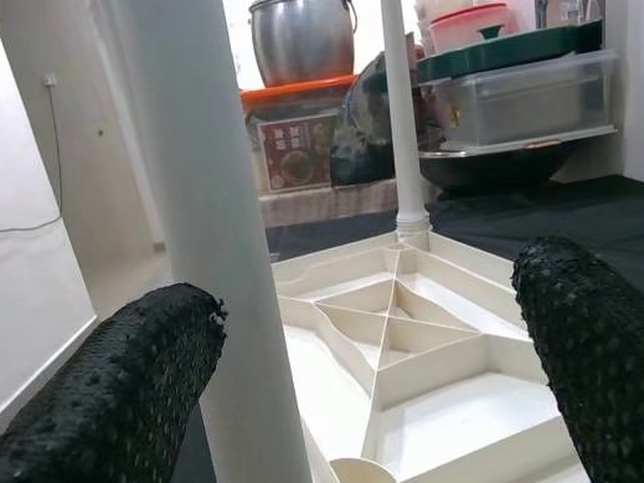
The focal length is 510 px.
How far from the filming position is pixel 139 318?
79mm

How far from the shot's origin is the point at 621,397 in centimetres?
6.6

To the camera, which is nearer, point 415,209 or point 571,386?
point 571,386

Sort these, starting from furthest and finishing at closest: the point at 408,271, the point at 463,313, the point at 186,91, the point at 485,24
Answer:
the point at 485,24, the point at 408,271, the point at 463,313, the point at 186,91

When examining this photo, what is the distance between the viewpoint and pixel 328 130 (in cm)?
126.8

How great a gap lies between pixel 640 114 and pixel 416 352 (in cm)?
65.9

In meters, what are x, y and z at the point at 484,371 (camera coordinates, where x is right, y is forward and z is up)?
(0.130, 0.399, -0.104)

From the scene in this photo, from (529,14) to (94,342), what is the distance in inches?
49.87

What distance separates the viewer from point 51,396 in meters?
0.062

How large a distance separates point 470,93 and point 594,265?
0.874 meters

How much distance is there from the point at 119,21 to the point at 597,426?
0.130m

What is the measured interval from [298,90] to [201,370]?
1.206m

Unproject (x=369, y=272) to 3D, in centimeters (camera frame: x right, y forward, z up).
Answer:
(6.2, 65.3, -3.9)

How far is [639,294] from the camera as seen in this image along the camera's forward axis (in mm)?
75

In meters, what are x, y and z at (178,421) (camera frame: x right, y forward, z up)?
(-0.023, 0.081, -0.029)

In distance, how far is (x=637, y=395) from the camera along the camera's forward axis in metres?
0.064

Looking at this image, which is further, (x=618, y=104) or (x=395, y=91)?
(x=618, y=104)

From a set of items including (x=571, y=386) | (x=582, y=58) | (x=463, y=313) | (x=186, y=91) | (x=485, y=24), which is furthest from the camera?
(x=485, y=24)

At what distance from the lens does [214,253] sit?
134 mm

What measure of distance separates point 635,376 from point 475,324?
1.395ft

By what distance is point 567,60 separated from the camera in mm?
857

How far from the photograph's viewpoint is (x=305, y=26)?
1.224m

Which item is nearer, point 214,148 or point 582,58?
point 214,148
